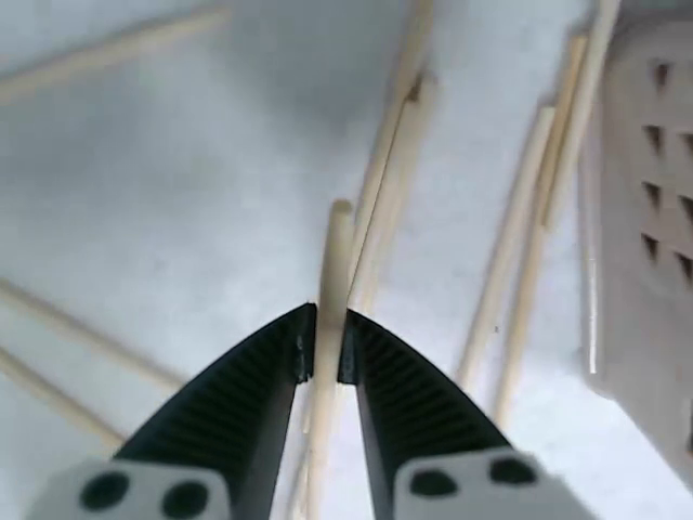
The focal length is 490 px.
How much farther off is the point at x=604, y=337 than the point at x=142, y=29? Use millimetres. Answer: 41
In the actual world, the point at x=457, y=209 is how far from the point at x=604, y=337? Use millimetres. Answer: 74
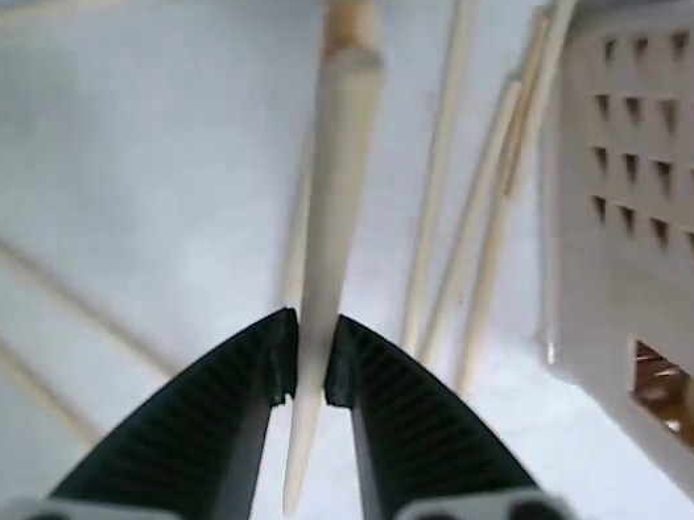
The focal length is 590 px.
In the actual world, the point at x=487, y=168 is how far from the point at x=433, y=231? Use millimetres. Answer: 29
